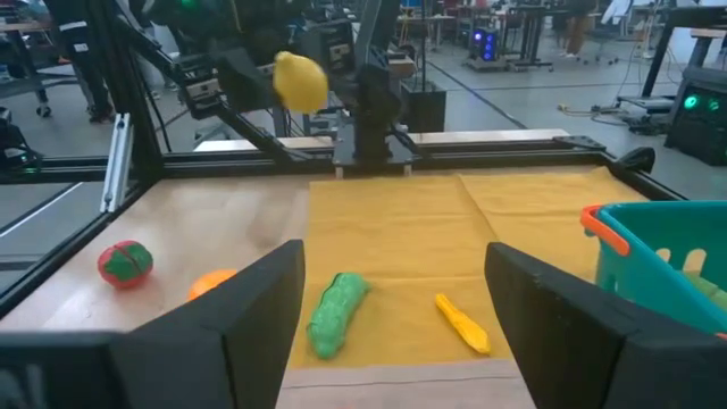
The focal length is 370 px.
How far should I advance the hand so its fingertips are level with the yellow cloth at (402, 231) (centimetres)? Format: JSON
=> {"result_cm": 29.4}
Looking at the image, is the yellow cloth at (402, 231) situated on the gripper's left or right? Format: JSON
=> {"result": "right"}
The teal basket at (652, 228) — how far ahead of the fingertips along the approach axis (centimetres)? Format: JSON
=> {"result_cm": 17.3}
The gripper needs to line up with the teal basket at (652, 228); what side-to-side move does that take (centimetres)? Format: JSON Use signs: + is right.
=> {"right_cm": 22.3}
